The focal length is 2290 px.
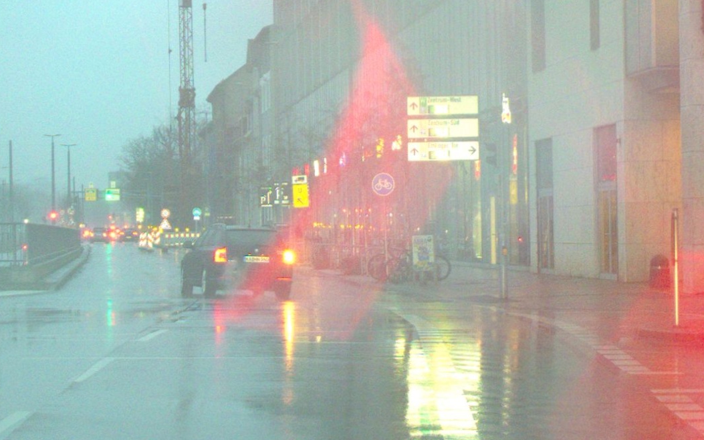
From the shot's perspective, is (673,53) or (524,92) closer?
(673,53)

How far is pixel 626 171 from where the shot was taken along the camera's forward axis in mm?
56576

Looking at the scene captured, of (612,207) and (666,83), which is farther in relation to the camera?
(612,207)

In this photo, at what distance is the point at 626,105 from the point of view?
53146 mm

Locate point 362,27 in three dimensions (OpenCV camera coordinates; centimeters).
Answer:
(27, -475, 5700)

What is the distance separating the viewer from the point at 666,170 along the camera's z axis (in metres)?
51.2

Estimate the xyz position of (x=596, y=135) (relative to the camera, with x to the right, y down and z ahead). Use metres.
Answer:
(5.99, -2.06, 56.47)

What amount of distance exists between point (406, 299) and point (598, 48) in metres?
7.73

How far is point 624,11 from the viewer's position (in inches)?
2092

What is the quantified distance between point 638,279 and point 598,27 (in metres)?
7.67

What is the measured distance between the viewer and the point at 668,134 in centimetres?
5121

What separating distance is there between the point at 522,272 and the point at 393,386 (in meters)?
4.25

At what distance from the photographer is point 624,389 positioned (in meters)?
56.6

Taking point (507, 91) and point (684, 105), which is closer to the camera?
point (684, 105)

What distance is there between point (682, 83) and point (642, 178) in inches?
223

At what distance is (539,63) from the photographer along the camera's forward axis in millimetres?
56677

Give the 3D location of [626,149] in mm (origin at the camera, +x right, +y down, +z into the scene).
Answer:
(6755, -1713, 56730)

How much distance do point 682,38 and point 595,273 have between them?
965 cm

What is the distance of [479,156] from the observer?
5694 centimetres

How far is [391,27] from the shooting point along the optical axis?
187 ft

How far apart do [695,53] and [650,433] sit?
28.3 ft
